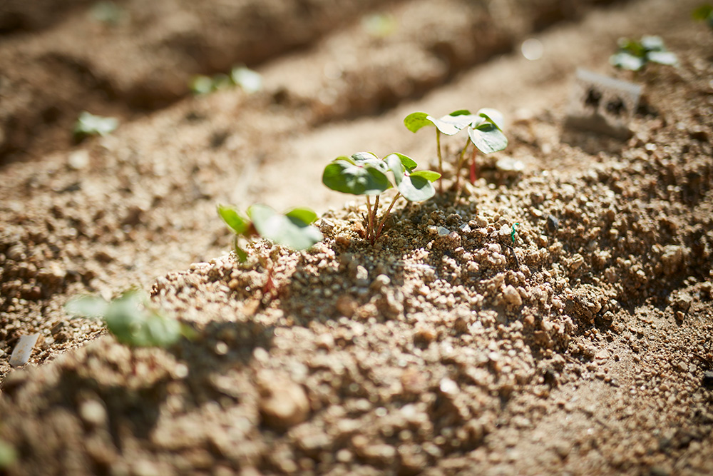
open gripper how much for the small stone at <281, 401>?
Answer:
It measures about 2.4 cm.
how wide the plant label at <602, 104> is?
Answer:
roughly 5.4 cm
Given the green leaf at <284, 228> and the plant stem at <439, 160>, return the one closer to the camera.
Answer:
That would be the green leaf.
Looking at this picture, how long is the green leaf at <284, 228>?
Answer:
4.1 cm, roughly.
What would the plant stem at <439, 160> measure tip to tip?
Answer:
Probably 4.6 cm.
